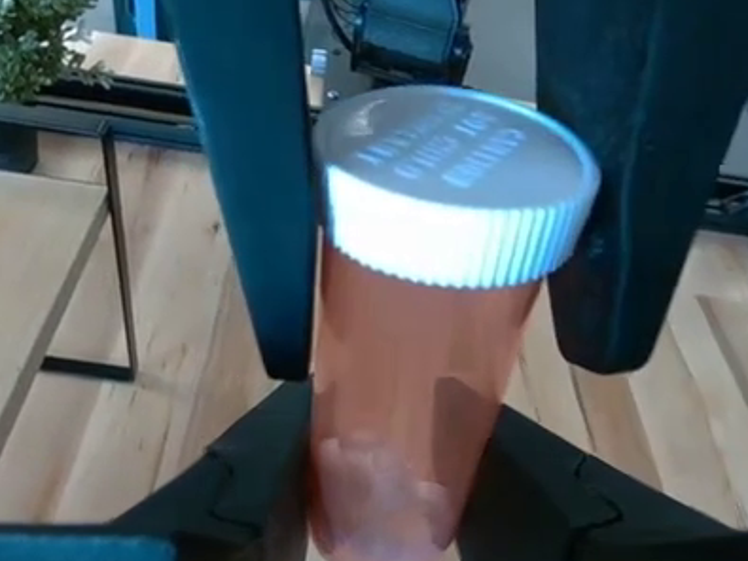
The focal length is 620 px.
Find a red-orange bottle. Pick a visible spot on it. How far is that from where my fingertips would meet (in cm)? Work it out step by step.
Where the fingertips would meet: at (386, 406), depth: about 11.0 cm
Red-orange bottle: at (459, 177), depth: about 5.8 cm
Forward = object depth - fingertip depth = 5.8 - 11.0 = -5.2 cm
Right of the fingertips: about 0.2 cm
Down from the fingertips: about -3.0 cm
Total distance = sqrt(forward^2 + right^2 + down^2) = sqrt((-5.2)^2 + 0.2^2 + (-3.0)^2) = 6.0 cm
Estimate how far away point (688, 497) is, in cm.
37.8
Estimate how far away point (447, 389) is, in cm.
6.7
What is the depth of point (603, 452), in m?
0.39
